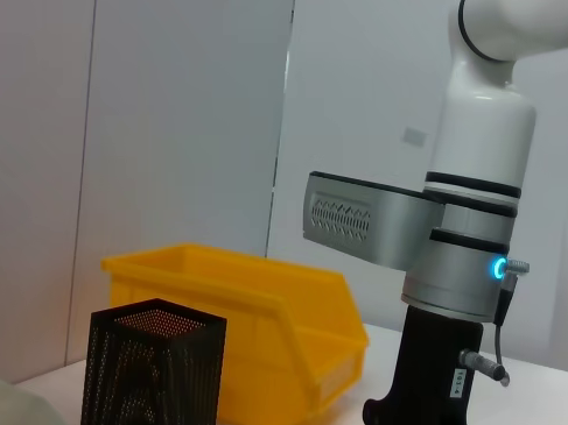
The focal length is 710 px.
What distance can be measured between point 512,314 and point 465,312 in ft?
1.81

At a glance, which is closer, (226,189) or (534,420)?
(534,420)

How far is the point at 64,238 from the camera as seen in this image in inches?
26.54

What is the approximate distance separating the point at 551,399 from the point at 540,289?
19.7cm

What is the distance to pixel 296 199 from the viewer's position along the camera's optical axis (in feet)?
3.43

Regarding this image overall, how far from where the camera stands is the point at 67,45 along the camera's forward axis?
25.08 inches

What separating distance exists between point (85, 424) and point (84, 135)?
28.0 cm

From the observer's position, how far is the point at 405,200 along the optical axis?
422 millimetres

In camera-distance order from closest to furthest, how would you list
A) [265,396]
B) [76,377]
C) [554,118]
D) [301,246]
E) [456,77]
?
1. [456,77]
2. [265,396]
3. [76,377]
4. [554,118]
5. [301,246]

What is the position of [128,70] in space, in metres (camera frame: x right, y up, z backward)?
(-0.157, 0.145, -0.717)

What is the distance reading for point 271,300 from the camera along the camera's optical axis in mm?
573

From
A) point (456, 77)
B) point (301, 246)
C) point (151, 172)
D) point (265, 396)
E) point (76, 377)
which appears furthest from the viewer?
point (301, 246)

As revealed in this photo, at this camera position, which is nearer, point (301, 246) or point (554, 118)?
point (554, 118)

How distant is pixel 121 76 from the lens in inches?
27.94

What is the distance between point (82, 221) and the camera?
27.20 inches

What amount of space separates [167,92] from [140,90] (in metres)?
0.05

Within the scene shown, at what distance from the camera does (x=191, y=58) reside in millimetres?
815

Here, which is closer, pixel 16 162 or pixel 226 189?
pixel 16 162

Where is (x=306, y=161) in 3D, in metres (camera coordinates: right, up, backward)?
(0.032, 0.075, -1.034)

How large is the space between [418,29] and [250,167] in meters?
0.29

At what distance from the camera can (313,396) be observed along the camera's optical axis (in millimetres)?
574

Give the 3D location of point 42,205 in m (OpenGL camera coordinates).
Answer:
(-0.217, 0.006, -0.641)

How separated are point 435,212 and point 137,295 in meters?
0.31
